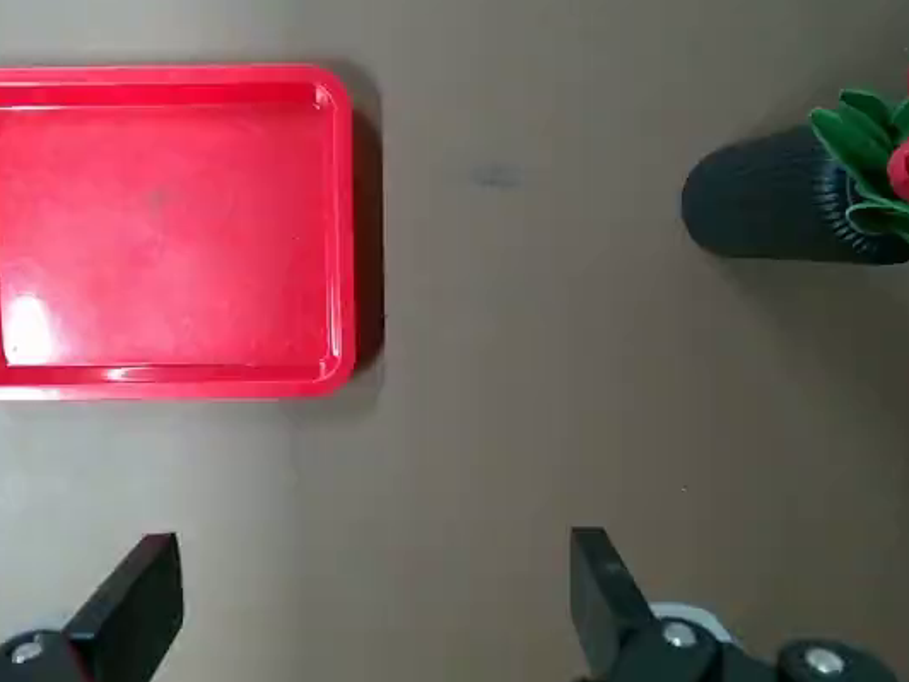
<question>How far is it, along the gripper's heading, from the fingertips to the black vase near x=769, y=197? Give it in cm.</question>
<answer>28.9</answer>
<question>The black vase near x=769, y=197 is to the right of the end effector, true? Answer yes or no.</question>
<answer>Yes.</answer>
